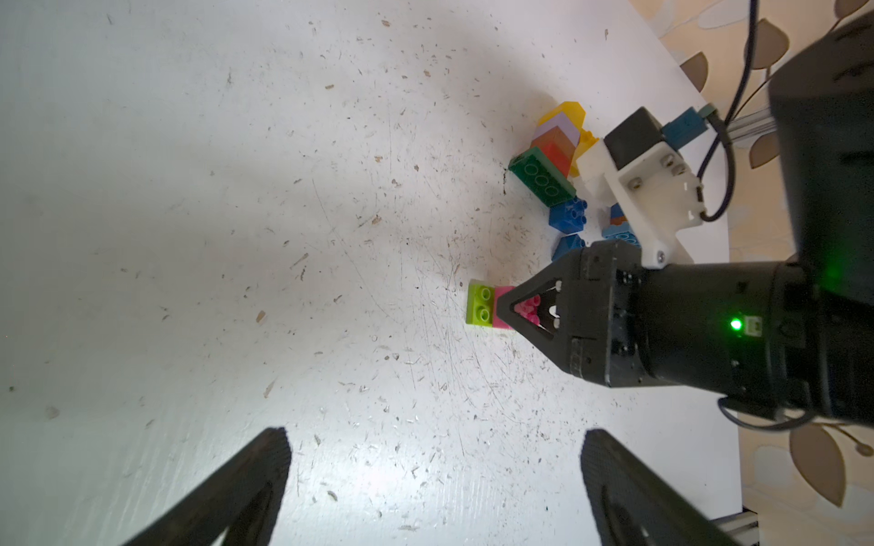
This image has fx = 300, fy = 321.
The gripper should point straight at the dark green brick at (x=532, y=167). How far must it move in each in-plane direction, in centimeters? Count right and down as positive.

+9.3, -4.2

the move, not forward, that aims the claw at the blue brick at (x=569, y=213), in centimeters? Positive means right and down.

+13.4, -0.1

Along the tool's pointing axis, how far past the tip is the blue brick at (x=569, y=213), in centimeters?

23.5

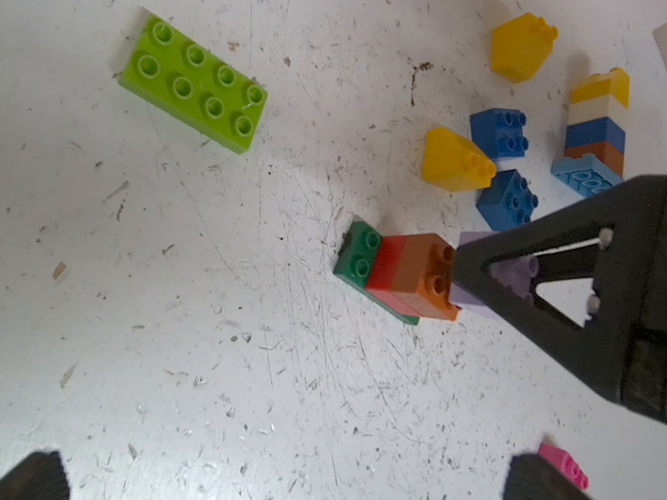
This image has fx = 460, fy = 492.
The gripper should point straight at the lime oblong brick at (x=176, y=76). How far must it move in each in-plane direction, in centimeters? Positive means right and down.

-4.8, -5.0

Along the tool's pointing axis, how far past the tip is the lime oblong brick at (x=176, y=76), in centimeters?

14.5

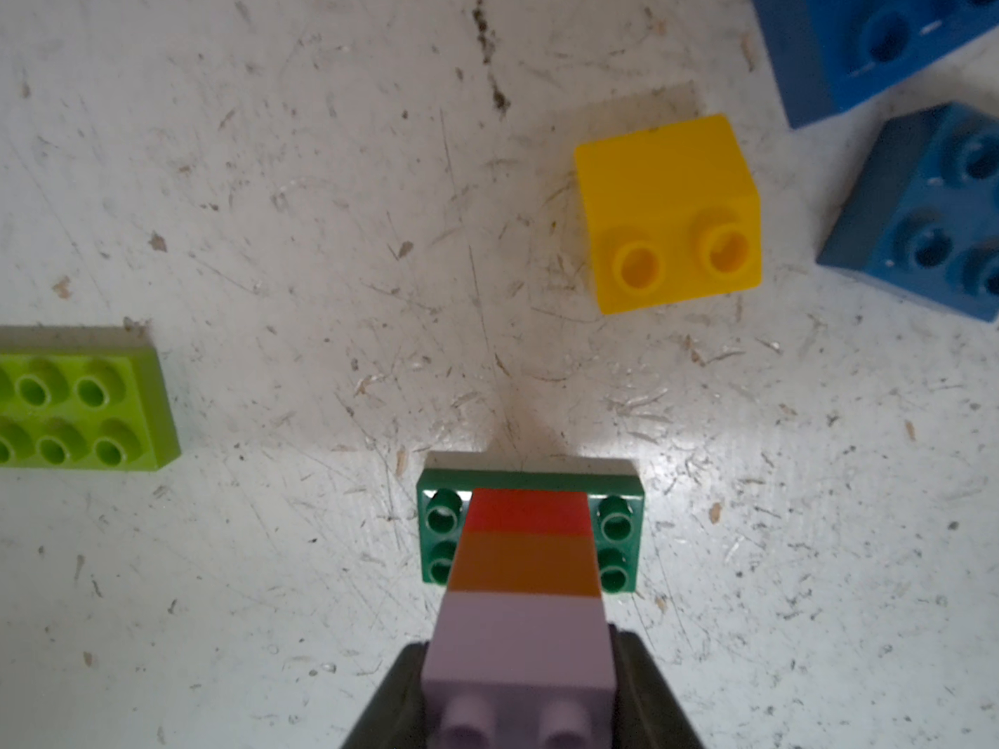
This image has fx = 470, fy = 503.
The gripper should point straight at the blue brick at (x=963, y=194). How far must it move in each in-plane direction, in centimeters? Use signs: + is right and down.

+9.4, -8.0

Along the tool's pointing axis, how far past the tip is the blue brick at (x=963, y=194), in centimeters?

4.5

